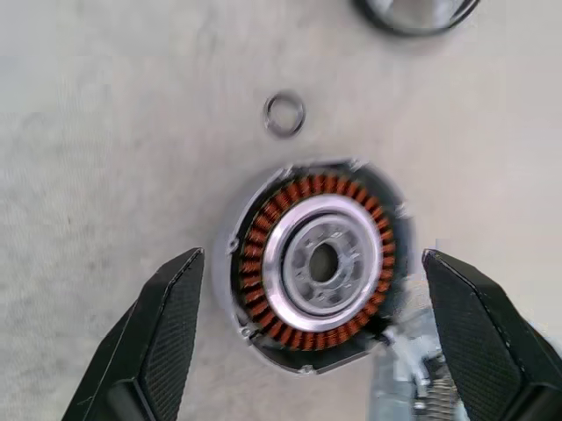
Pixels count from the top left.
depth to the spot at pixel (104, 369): 6.3 centimeters.
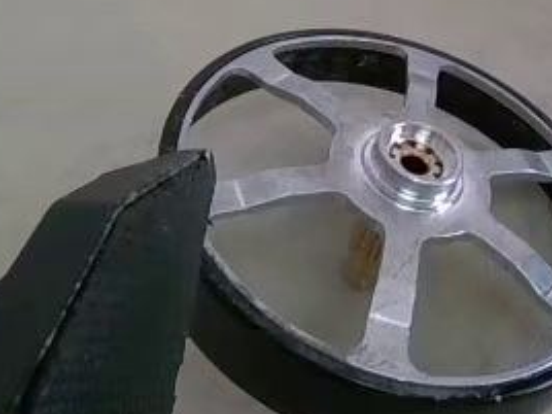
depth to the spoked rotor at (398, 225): 10.2 centimeters.
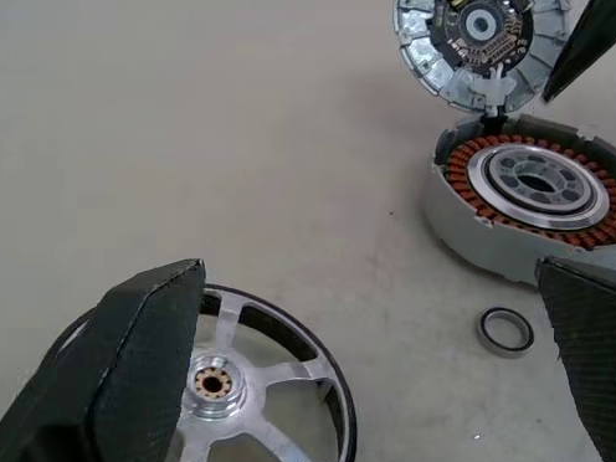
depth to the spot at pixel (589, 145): 17.4 centimeters.
